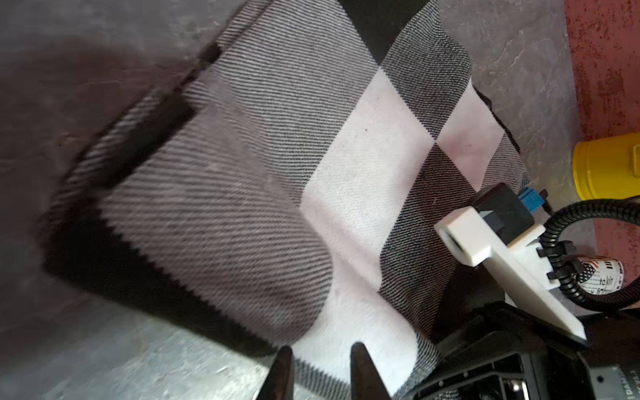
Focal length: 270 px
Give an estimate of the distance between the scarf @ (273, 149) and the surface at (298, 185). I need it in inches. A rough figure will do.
About 1 inch.
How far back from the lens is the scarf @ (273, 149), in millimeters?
About 161 millimeters.
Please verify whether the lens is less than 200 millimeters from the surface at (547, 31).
No.
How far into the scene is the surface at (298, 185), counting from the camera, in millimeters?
About 166 millimeters.
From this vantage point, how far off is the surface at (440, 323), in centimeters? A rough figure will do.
About 22 centimeters.
